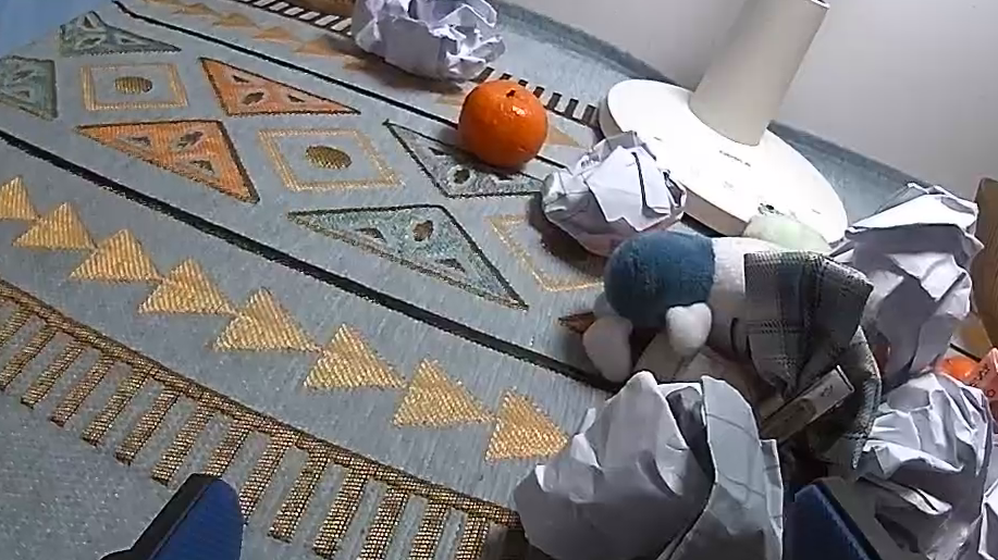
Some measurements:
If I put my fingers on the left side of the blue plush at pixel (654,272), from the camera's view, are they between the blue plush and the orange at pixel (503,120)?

Yes.

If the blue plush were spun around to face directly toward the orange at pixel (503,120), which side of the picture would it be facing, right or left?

Left.

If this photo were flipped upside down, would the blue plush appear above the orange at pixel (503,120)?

Yes.

